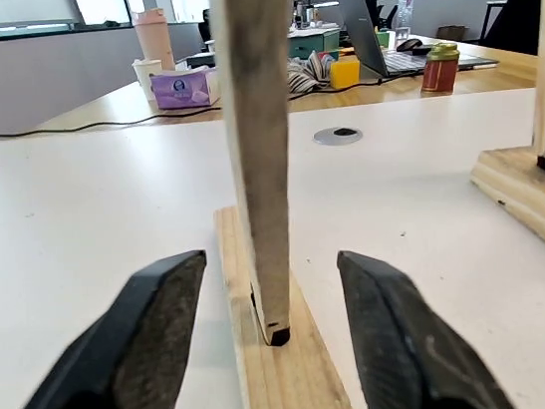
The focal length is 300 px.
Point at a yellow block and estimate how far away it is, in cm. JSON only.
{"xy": [345, 71], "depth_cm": 64.0}
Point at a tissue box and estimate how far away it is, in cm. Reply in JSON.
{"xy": [187, 89], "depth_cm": 65.6}
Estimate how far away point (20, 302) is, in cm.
18.7
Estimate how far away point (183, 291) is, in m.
0.08
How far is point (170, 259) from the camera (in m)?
0.09
